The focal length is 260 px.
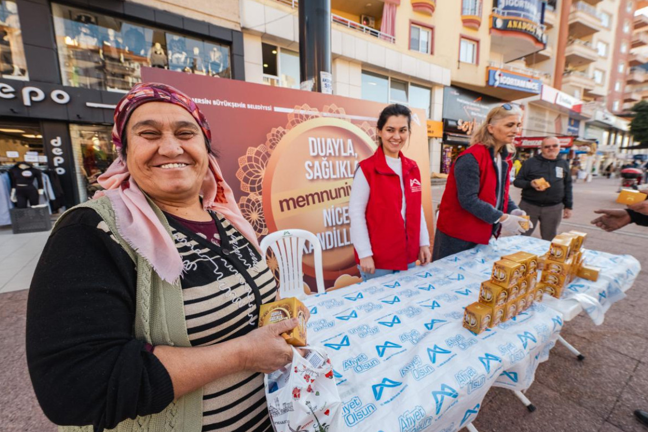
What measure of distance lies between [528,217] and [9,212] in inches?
381

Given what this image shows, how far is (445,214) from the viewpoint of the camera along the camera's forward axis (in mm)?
2445

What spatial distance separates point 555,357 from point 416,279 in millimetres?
1549

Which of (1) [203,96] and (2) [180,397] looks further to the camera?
(1) [203,96]

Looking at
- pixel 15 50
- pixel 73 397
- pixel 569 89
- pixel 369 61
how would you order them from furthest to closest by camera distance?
pixel 569 89
pixel 369 61
pixel 15 50
pixel 73 397

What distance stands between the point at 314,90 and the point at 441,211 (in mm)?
2535

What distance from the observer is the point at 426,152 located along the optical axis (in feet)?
14.2

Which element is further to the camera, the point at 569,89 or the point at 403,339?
the point at 569,89

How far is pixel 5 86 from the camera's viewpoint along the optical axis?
5.81 meters

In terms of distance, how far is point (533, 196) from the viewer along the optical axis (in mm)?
3917

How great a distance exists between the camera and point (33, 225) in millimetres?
5927

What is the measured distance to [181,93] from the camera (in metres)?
0.95

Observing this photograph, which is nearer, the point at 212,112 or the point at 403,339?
the point at 403,339

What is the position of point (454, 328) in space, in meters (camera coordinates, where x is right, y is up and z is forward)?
(0.64, -0.55, 1.28)

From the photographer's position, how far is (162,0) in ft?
22.0

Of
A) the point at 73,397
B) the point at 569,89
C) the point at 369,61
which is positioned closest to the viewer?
the point at 73,397

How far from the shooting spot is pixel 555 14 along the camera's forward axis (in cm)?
1844

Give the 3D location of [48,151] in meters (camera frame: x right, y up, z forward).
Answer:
(-6.78, 1.58, 6.46)

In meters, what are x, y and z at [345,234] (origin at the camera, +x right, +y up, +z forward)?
(0.30, -0.26, 3.64)

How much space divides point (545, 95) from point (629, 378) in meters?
21.6

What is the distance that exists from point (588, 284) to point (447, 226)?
1001 mm

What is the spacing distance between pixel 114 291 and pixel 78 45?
9.31m

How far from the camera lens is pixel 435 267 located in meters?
2.02
